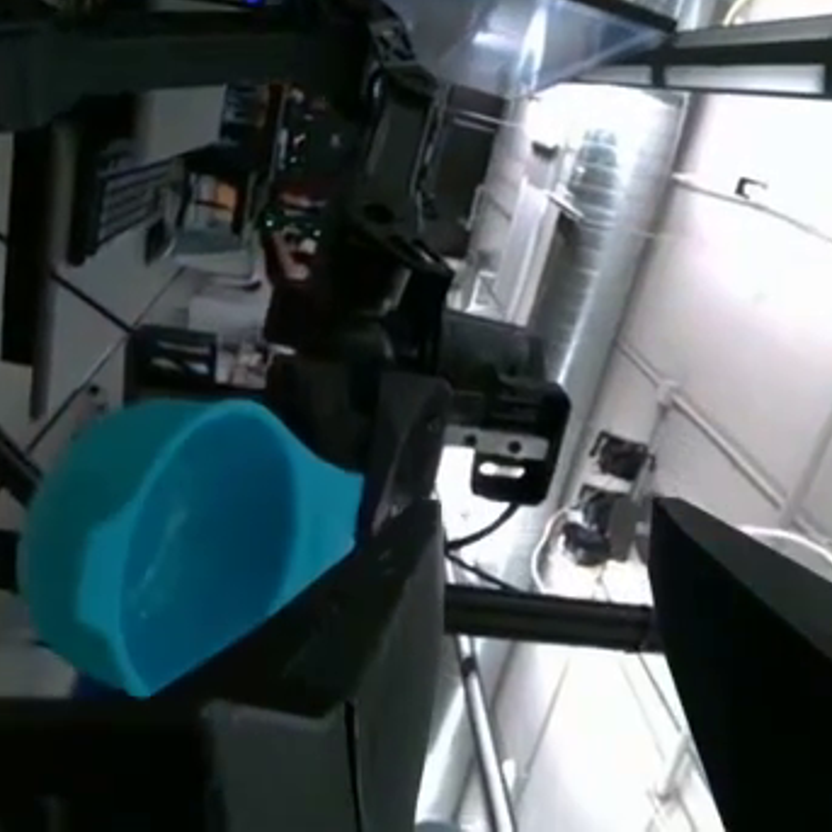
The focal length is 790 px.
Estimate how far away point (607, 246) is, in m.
4.165
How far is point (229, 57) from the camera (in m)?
0.545
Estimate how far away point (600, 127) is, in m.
4.154
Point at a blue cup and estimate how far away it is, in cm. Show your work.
Location: (195, 515)
Opposite edges: (41, 634), (290, 432)
Size in the image = √((290 - 41)² + (634 - 432)²) = 321 px
Actual size ≈ 6.6 cm
Distance from the camera = focal length × actual size / size in the image = 790 × 6.6 / 321 = 16.2 cm
